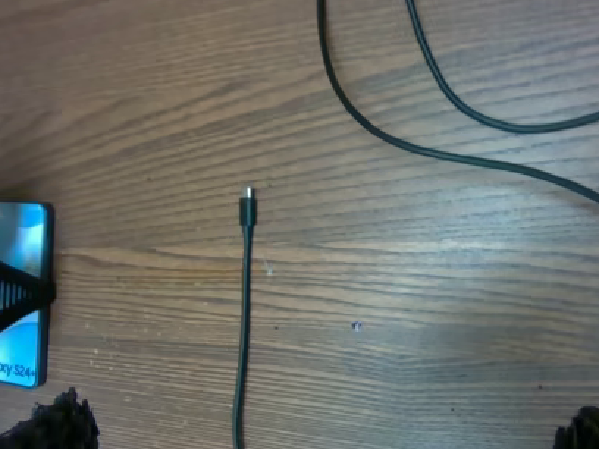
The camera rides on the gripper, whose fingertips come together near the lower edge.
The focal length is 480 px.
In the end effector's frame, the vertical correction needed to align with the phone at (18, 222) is 0.070 m down.
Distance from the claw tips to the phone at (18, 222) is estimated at 0.413 m.
